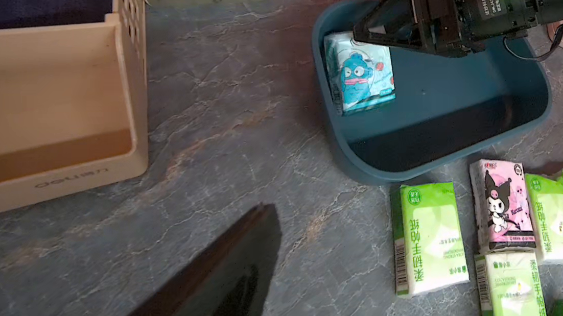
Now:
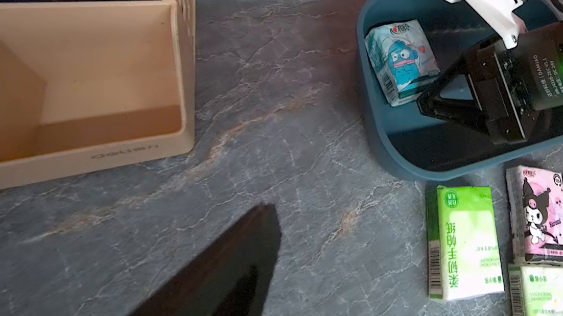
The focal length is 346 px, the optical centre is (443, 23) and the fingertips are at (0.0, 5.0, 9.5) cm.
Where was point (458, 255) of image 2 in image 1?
[422, 249]
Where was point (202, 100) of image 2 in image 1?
[155, 122]
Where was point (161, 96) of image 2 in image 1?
[110, 120]
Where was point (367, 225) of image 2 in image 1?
[332, 231]
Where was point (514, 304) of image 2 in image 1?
[481, 292]
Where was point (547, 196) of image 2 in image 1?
[508, 185]
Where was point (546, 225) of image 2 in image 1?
[508, 213]
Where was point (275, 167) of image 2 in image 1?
[235, 182]
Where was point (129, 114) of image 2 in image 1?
[75, 141]
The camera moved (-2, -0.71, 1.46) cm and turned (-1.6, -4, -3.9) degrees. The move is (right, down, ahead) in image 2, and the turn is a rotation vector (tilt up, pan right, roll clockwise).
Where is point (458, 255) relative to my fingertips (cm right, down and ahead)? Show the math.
Match in image 1: (422, 249)
Lens distortion: small
Without the rotation = (422, 249) rotated by (1.6, 4, 3.9) degrees = (432, 234)
Disparity in x = 432 - 458 = -26 px
Pixels from centre = 432 - 443 = -11 px
Depth = (focal length * move right - pixels from centre * move ahead) / disparity = (346 * (-2) - (-11) * 1.46) / (-26) = (-692 - (-16.06)) / (-26) = -675.94 / (-26) = 26.0 cm
Right of the camera ~ 1.1 cm
Down from the camera ~ 16.3 cm
Offset = (right, down, depth) - fingertips = (1.1, 16.3, 26.0) - (0.0, 5.0, 9.5) = (1.1, 11.3, 16.5) cm
Between the fingers? no
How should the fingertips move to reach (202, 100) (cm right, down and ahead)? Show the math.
Match in image 1: (155, 122)
Lens distortion: small
Without the rotation = (155, 122) rotated by (1.6, 4, 3.9) degrees = (190, 89)
Disparity in x = 190 - 202 = -12 px
Pixels from centre = 190 - 443 = -253 px
Depth = (focal length * move right - pixels from centre * move ahead) / disparity = (346 * (-2) - (-253) * 1.46) / (-12) = (-692 - (-369.38)) / (-12) = -322.62 / (-12) = 26.9 cm
Right of the camera ~ -18.8 cm
Down from the camera ~ 5.6 cm
Offset = (right, down, depth) - fingertips = (-18.8, 5.6, 26.9) - (0.0, 5.0, 9.5) = (-18.8, 0.6, 17.4) cm
Between the fingers? no
